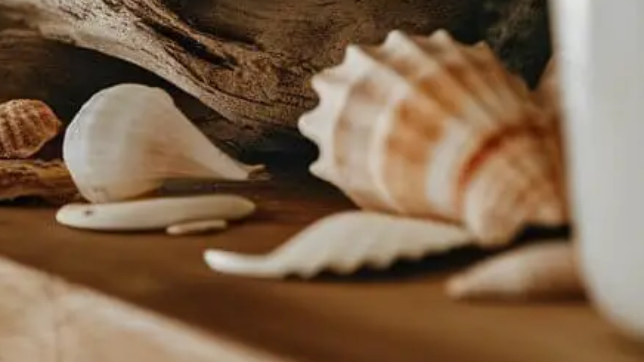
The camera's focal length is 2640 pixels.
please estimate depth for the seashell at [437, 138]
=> 35.4 inches
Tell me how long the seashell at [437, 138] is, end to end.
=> 3.6 inches
